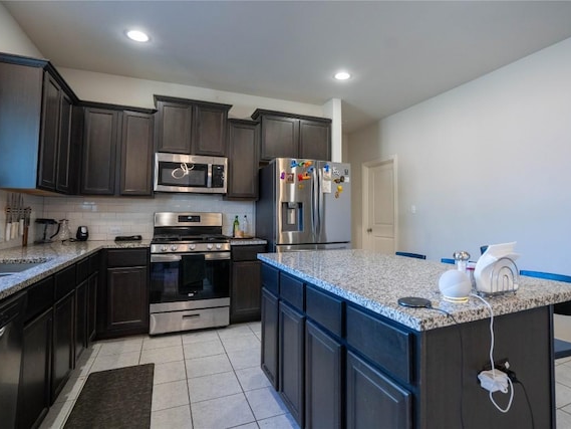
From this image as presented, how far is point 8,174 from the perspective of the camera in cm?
219

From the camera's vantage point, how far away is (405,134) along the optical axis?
4553 mm

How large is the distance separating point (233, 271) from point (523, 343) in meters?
2.64

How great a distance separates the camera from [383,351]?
1.01 m

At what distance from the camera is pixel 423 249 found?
13.8ft

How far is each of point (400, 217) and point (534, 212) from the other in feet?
5.84

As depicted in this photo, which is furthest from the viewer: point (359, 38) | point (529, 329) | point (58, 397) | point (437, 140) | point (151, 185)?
point (437, 140)

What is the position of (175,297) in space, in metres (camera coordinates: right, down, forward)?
(-1.13, 0.85, 3.08)

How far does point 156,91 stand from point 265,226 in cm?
211

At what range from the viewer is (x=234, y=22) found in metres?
2.55

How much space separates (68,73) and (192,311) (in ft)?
9.83

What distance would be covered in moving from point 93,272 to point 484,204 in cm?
406

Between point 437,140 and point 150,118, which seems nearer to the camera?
point 150,118

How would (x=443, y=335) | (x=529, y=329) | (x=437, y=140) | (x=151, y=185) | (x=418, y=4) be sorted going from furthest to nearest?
(x=437, y=140) → (x=151, y=185) → (x=418, y=4) → (x=529, y=329) → (x=443, y=335)

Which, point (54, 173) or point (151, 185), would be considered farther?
point (151, 185)

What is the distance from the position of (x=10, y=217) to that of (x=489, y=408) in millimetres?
3414

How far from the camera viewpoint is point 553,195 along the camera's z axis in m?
2.81

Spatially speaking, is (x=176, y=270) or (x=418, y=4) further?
(x=176, y=270)

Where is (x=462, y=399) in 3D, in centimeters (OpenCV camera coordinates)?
(56, 59, 97)

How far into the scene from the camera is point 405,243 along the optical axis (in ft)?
14.8

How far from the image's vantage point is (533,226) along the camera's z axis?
2957 millimetres

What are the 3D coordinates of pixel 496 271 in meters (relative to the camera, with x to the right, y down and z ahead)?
(0.73, 0.20, 1.06)

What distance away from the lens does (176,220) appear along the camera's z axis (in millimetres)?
3657
